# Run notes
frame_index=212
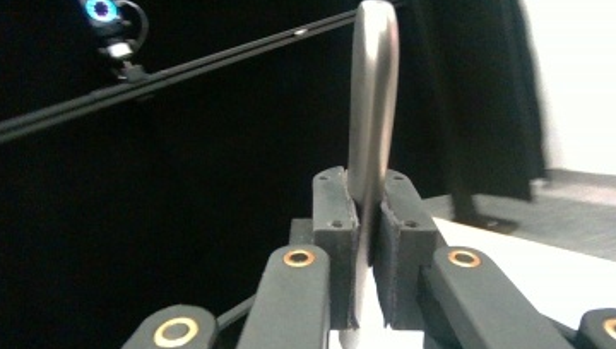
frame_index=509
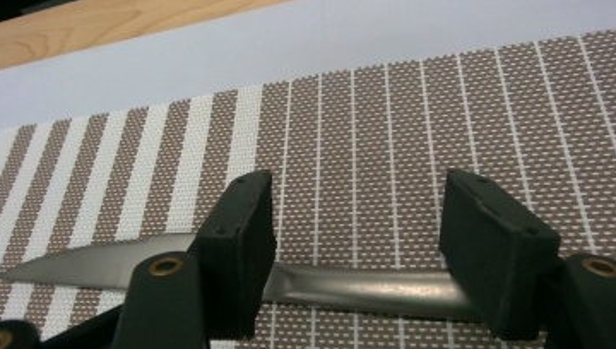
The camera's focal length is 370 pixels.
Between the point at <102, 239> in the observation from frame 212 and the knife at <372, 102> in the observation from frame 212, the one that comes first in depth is the knife at <372, 102> in the observation from frame 212.
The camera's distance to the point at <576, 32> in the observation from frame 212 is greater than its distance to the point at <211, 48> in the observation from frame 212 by 1 ft.
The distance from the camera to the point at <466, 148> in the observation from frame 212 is 5 ft.
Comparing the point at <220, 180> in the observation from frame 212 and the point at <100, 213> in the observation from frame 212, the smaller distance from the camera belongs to the point at <100, 213> in the observation from frame 212.
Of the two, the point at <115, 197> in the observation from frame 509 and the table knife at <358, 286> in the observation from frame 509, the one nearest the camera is the table knife at <358, 286> in the observation from frame 509.
